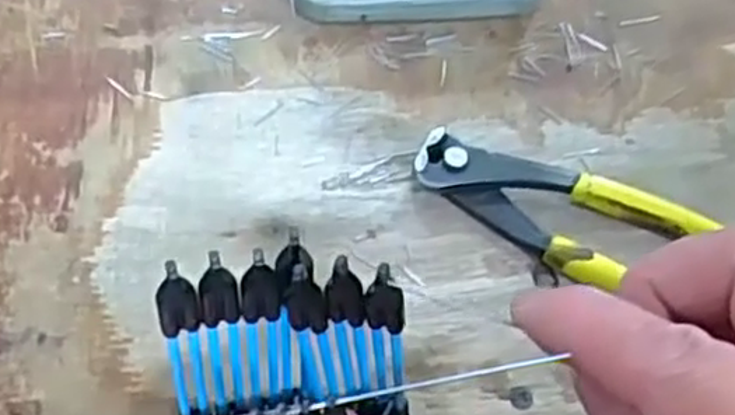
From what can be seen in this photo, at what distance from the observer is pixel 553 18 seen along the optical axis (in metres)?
0.436

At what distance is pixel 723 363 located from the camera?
0.158 metres

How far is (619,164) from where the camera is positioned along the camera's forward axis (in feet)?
1.275

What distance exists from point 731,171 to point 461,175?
0.120 metres

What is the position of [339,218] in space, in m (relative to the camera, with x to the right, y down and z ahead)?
(-0.011, 0.004, 0.365)

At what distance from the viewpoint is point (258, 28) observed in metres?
0.417

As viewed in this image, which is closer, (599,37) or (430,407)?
(430,407)

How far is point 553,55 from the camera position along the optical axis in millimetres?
422

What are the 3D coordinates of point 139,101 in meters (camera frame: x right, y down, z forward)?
(-0.096, -0.045, 0.390)

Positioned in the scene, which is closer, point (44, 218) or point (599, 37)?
point (44, 218)

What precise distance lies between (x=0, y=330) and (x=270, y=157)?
0.398ft

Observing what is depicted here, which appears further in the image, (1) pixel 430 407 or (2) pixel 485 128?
(2) pixel 485 128

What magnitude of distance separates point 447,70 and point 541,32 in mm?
53

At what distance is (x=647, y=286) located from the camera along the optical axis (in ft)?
0.607

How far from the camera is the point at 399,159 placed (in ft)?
1.262

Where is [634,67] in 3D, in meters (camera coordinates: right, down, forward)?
(0.121, -0.063, 0.421)

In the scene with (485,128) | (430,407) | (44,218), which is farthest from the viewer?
(485,128)

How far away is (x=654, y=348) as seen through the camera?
163 millimetres

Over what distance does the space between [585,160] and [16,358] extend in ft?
0.771

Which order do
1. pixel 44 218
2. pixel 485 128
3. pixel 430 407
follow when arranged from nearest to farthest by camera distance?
1. pixel 430 407
2. pixel 44 218
3. pixel 485 128

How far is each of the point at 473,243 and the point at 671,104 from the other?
0.392 feet

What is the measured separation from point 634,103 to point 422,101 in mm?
96

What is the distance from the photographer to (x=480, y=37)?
1.400 feet
